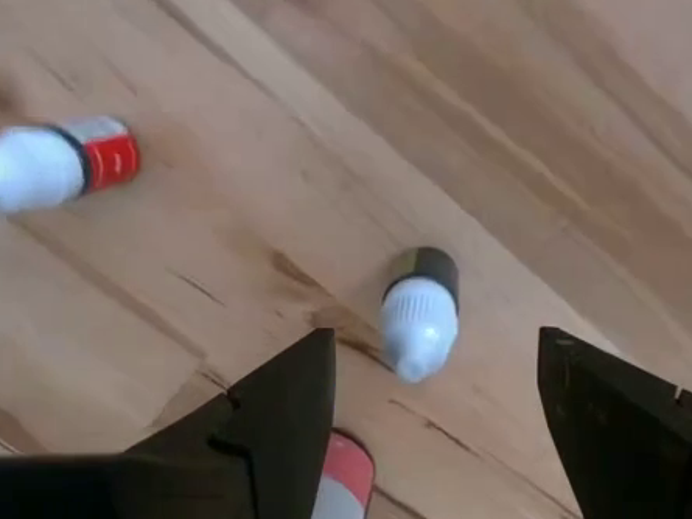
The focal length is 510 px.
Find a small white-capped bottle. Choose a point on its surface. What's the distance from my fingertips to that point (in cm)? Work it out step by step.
Where the fingertips would meet: pixel (441, 346), depth ≈ 10.9 cm
Small white-capped bottle: pixel (20, 171), depth ≈ 10.4 cm
Ahead = object depth - fingertip depth = 10.4 - 10.9 = -0.5 cm
Right of the fingertips ≈ -8.8 cm
Down from the fingertips ≈ -3.7 cm
Distance = √(ahead² + right² + down²) = √((-0.5)² + (-8.8)² + (-3.7)²) = 9.6 cm
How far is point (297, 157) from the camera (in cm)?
13.4
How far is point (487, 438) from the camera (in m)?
0.16
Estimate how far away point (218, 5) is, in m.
0.12
